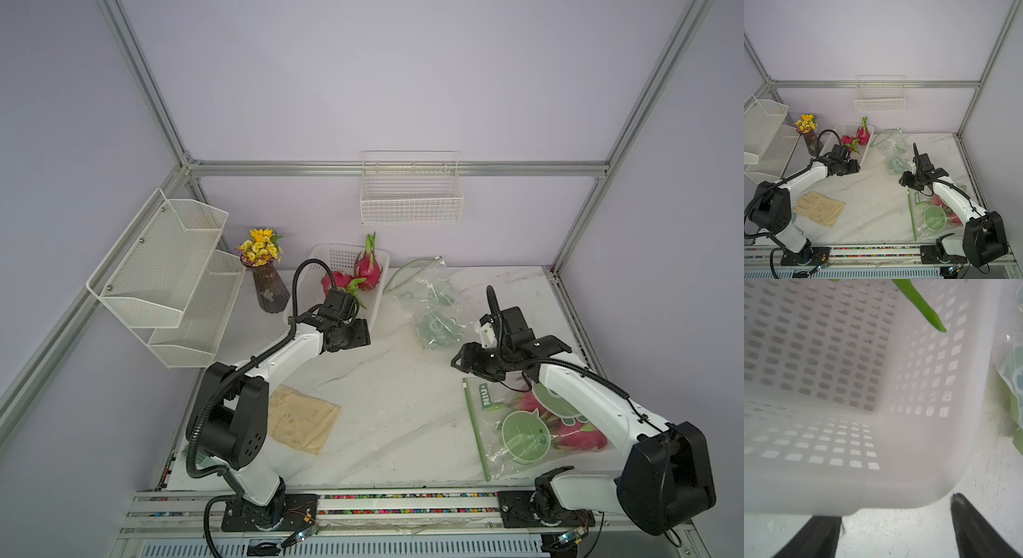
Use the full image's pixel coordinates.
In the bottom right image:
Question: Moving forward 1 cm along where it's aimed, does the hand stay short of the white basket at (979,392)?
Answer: Yes

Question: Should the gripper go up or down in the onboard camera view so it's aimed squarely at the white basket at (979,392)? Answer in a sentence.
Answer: Go up to aim at the white basket at (979,392).

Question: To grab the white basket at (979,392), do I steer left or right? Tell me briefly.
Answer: Right, no doubt.

